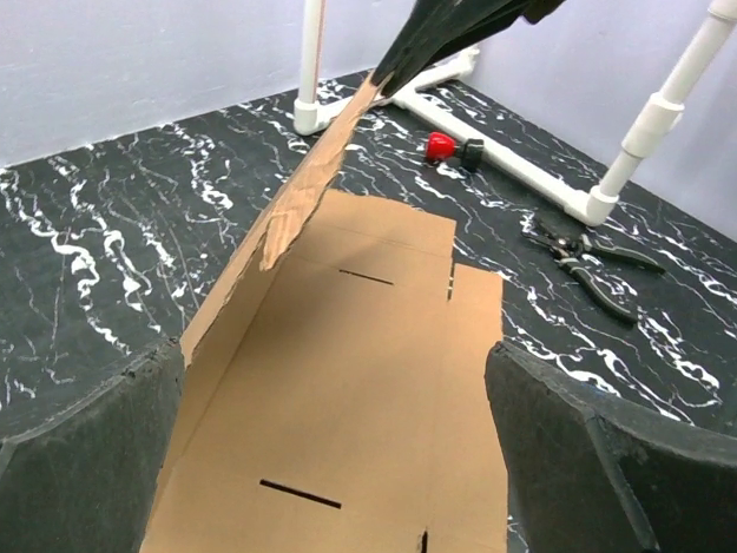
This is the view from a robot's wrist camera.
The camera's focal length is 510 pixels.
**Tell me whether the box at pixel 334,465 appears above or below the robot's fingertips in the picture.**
below

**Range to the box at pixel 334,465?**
38.6 centimetres

